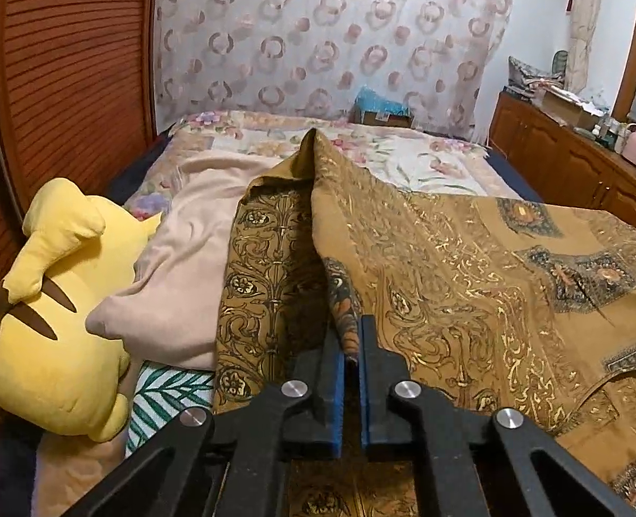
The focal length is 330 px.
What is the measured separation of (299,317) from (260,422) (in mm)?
134

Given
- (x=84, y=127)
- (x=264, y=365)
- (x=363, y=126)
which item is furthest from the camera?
(x=363, y=126)

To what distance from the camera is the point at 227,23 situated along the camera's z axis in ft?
4.911

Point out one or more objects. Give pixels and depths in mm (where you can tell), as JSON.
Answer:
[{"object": "beige cloth", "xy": [184, 260], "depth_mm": 233}, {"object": "yellow plush toy", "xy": [46, 329]}]

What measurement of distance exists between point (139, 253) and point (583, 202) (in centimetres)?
181.1

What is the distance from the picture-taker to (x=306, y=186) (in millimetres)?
284

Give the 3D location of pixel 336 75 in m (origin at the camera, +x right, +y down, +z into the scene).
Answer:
(0.089, -1.100, 1.765)

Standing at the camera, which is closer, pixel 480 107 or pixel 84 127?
pixel 84 127

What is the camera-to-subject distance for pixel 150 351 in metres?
0.185

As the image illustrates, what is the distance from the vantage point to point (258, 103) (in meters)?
1.839

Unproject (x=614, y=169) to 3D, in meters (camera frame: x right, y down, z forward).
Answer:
(1.377, -0.410, 1.025)

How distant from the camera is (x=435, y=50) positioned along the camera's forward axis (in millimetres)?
1653

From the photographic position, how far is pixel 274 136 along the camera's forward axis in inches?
45.26

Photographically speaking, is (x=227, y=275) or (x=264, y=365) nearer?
(x=264, y=365)

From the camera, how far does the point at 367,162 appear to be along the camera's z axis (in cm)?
107.4

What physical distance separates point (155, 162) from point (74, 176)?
0.284 meters

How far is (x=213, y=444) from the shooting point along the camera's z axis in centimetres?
6.5

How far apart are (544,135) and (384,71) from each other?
1057 mm
